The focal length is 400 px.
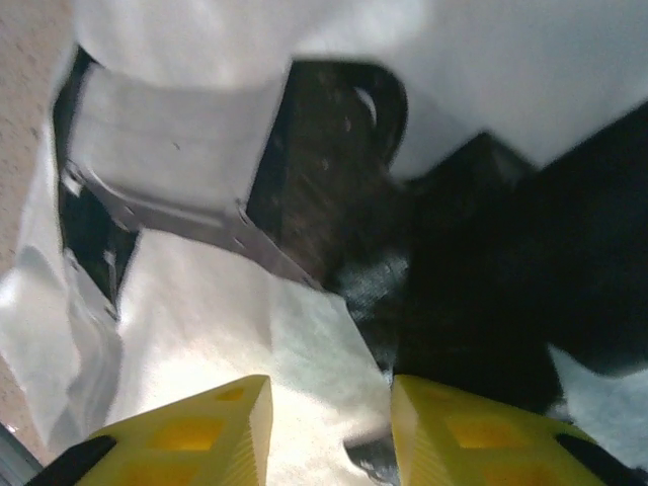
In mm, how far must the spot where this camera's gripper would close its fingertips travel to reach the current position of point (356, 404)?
9

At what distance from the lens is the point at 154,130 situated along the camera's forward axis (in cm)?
10.2

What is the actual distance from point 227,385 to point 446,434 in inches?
1.76

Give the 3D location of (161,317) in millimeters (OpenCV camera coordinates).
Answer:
(-46, 20, 111)

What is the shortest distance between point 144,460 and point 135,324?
0.215ft

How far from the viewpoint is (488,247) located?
75mm

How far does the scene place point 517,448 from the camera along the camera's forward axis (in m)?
0.06

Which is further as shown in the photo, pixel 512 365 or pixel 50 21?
pixel 50 21

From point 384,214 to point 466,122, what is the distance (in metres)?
0.02

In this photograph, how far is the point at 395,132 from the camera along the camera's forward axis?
7.3cm

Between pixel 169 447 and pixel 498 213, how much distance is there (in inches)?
2.88

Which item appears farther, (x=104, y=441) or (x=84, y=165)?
(x=84, y=165)

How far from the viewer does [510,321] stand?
7.7 centimetres

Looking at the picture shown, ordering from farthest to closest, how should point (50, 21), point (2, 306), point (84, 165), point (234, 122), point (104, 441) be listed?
point (2, 306)
point (50, 21)
point (84, 165)
point (234, 122)
point (104, 441)

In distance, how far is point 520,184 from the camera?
0.07 meters

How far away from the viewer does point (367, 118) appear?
74mm

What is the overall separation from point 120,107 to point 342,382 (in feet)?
0.30

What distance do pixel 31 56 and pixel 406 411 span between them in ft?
0.60

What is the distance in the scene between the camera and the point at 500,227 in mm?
73

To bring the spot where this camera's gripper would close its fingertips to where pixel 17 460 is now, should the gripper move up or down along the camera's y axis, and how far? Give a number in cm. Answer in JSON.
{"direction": "down", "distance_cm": 9.8}

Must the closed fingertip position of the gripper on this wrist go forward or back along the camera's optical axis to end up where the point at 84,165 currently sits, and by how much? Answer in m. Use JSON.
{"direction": "forward", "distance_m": 0.021}

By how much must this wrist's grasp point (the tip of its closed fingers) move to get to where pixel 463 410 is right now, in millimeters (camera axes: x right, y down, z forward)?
(24, -5, -21)

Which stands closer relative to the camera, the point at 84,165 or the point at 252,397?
the point at 252,397

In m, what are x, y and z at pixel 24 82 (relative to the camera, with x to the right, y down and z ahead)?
(-0.120, -0.066, 0.157)

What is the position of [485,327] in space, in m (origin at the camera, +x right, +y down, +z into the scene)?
(0.032, 0.016, 0.079)

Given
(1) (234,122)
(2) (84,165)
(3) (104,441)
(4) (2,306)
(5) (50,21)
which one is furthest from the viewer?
(4) (2,306)

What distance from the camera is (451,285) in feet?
0.26
